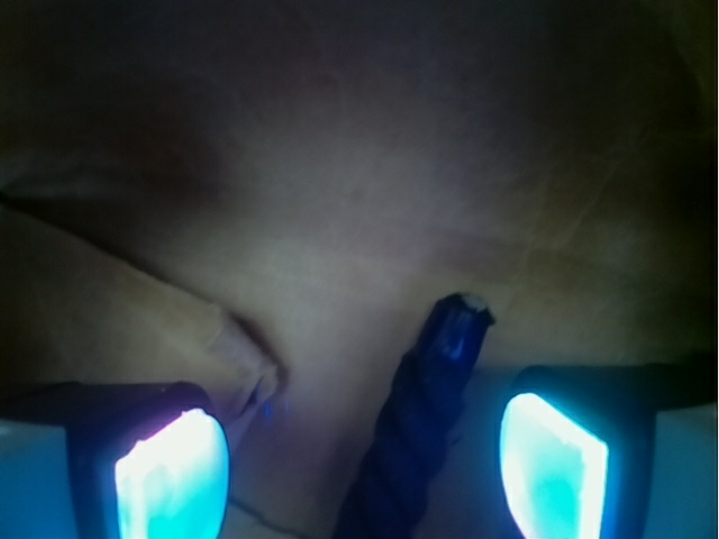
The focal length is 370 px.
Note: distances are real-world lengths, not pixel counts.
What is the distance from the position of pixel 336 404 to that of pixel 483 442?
35mm

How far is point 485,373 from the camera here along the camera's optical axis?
0.08m

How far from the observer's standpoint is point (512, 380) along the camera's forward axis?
0.272 ft

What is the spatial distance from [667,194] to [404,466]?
85 millimetres

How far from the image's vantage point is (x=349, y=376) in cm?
8.8

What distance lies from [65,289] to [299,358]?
67 millimetres

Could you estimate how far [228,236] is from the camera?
0.09 metres

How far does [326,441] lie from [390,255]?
47 mm

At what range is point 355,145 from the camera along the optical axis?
0.09m

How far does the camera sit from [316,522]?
86 mm

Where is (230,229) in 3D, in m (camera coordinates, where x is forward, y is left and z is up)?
(0.092, 0.028, 0.011)

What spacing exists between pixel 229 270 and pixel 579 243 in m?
0.08

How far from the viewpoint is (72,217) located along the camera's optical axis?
98 millimetres

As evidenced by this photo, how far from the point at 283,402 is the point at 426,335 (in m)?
0.04

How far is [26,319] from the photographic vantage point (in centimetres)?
9.8

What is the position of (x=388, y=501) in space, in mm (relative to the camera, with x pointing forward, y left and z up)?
(81, -10, -51)

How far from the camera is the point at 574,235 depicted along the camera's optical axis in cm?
8.3

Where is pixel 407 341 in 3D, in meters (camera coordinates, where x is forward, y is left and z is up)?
(0.087, -0.015, -0.016)
